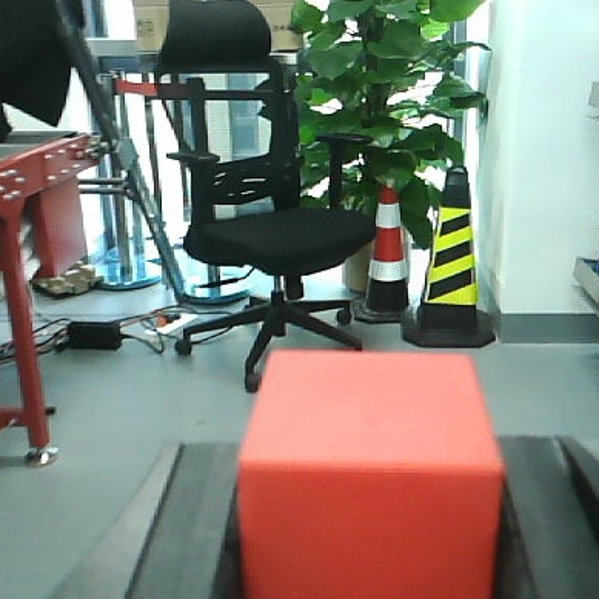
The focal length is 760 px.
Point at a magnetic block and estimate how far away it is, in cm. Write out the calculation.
Pixel: (370, 507)
Edges: (238, 507), (499, 512)
Span in pixels = sqrt((499 - 238)^2 + (512 - 507)^2) = 261 px
True span ≈ 3.1 cm
Distance = focal length * true span / span in pixels = 760 * 3.1 / 261 = 9.0 cm
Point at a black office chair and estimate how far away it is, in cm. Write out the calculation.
Pixel: (270, 231)
Edges: (255, 7), (279, 334)
Span in pixels = sqrt((279 - 255)^2 + (334 - 7)^2) = 328 px
True span ≈ 109.9 cm
Distance = focal length * true span / span in pixels = 760 * 109.9 / 328 = 254.6 cm
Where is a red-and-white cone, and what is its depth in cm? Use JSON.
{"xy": [388, 256], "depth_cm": 284.1}
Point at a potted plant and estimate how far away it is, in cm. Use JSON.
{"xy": [373, 62], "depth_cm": 275.2}
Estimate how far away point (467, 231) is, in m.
2.568
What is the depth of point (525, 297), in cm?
259.0
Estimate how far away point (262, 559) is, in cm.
9.1
